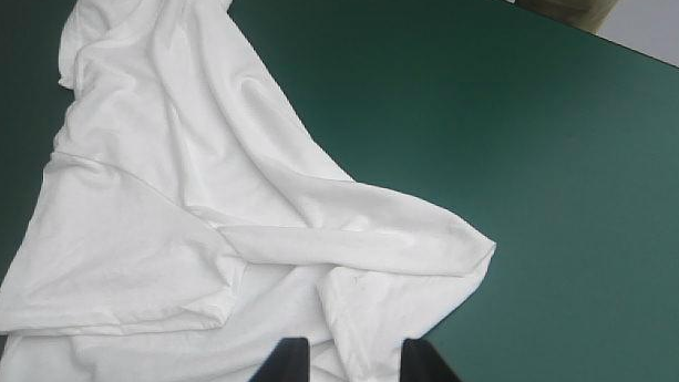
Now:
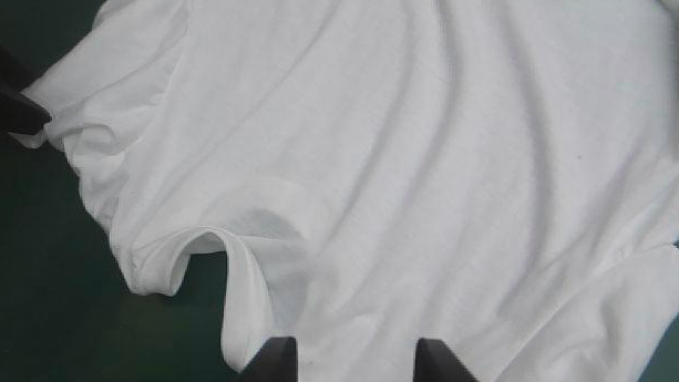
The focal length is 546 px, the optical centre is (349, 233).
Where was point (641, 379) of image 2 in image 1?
out of view
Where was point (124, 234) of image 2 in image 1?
out of view
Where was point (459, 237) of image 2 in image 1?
out of view
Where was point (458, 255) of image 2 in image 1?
out of view
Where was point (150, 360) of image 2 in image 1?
out of view
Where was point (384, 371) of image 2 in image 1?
out of view
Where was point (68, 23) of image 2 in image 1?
out of view
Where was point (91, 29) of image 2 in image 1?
out of view
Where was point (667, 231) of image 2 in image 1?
out of view
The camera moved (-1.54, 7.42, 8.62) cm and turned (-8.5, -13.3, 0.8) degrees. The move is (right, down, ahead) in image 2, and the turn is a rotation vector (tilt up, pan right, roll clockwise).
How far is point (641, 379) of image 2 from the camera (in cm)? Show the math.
Match in image 1: out of view, so can't triangulate
Estimated depth ≈ 30.3 cm
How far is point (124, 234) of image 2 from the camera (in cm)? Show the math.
Match in image 1: out of view, so can't triangulate
Estimated depth ≈ 38.2 cm
